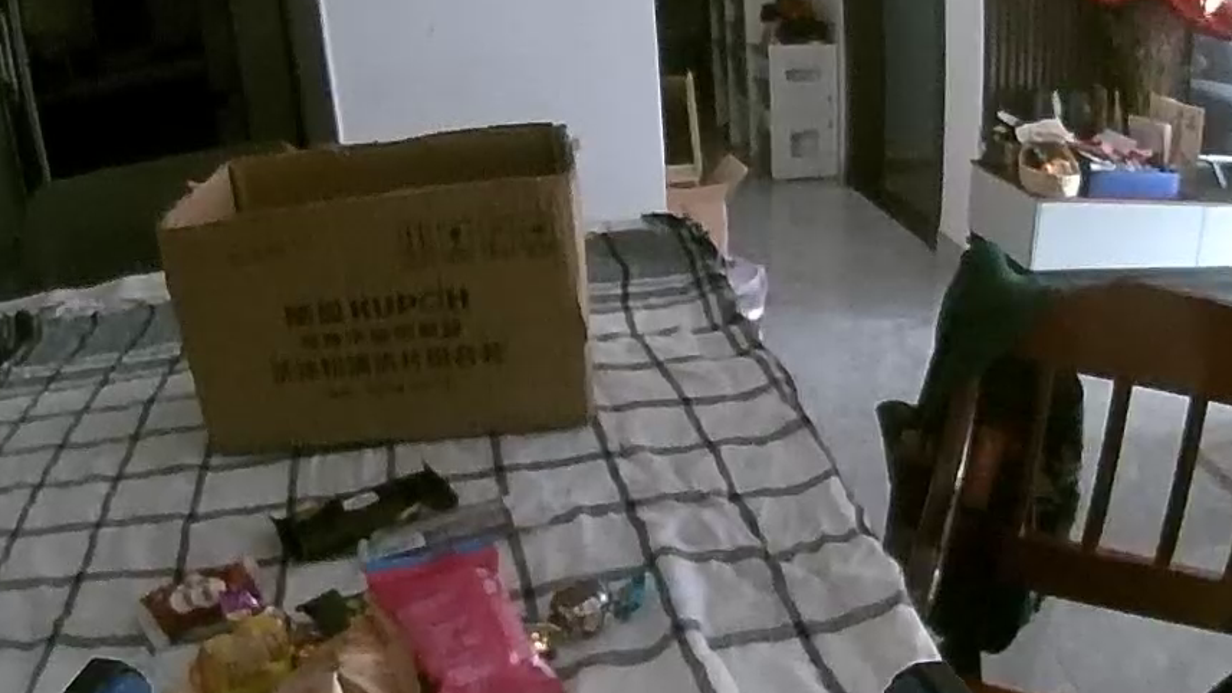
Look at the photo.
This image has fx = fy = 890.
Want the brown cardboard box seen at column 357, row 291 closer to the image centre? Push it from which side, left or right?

Left.

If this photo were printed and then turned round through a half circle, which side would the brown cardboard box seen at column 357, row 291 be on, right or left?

Right.

